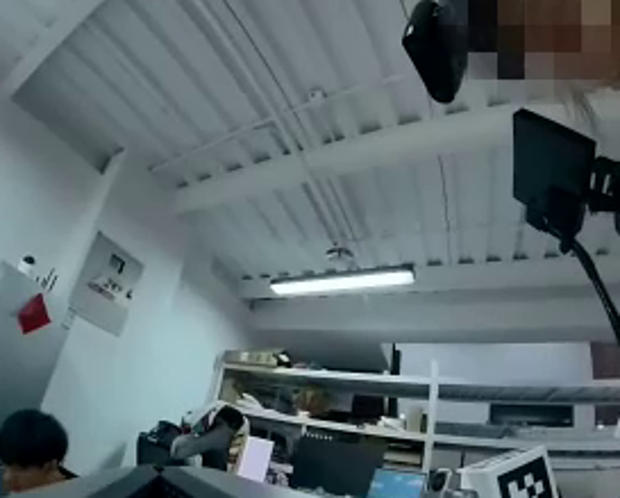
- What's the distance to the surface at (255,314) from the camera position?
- About 434.7 centimetres from the camera.
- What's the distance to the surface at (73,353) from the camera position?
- About 163.1 centimetres from the camera.
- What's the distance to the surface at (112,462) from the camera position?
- About 176.5 centimetres from the camera.
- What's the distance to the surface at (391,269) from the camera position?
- About 280.9 centimetres from the camera.
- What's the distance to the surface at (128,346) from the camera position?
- About 207.2 centimetres from the camera.
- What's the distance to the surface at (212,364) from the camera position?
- About 333.7 centimetres from the camera.
